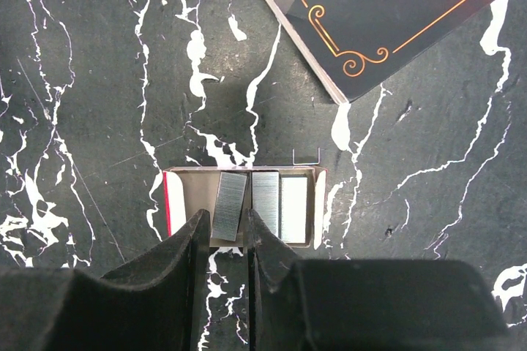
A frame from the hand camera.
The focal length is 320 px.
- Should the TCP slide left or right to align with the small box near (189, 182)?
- Left, no doubt.
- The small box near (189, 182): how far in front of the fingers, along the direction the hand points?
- Approx. 1.5cm.
